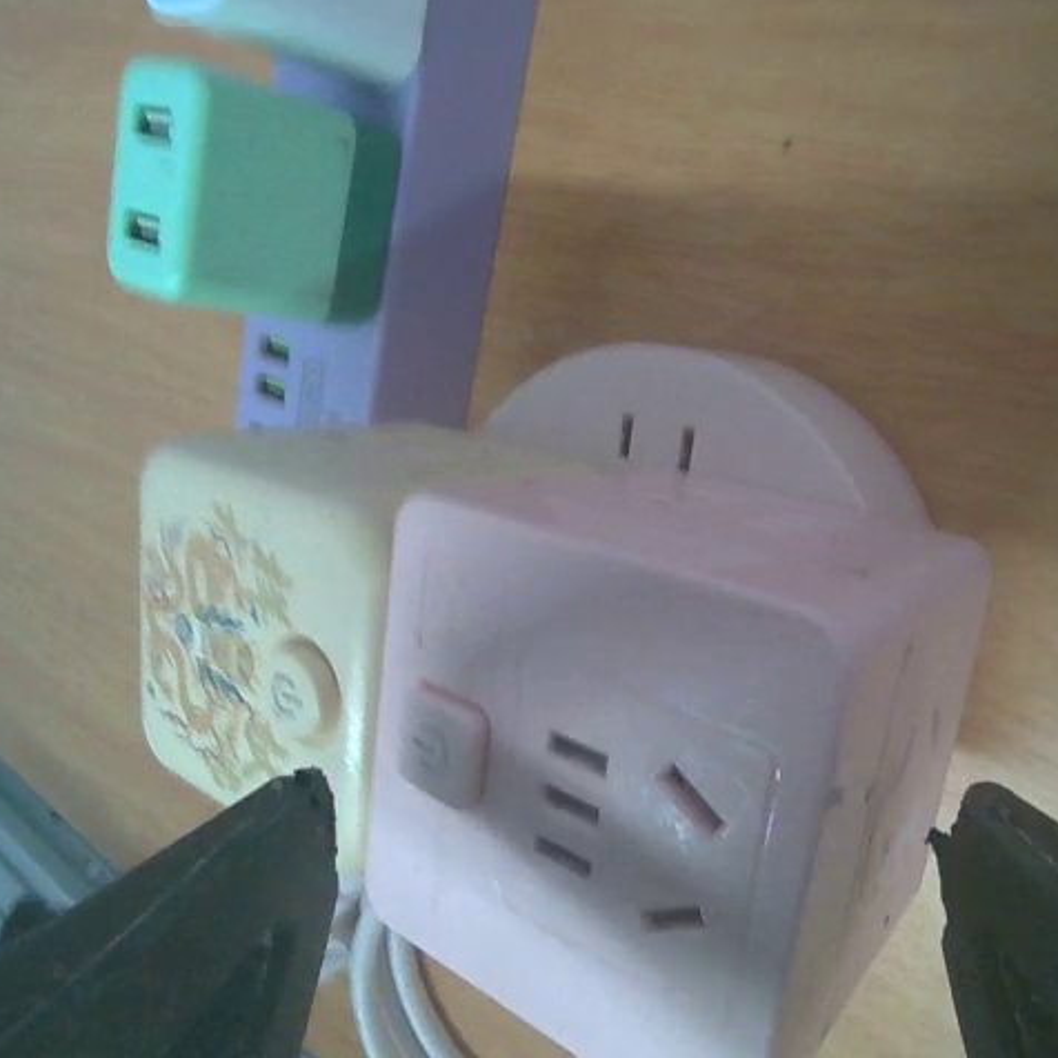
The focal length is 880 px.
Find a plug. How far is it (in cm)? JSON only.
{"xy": [252, 192], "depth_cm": 15.5}
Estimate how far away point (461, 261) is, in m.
0.20
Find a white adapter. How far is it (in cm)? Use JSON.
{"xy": [365, 34], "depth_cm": 16.3}
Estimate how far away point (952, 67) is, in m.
0.15
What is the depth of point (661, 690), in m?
0.09
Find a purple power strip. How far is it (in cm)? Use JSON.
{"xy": [396, 367], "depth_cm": 19.4}
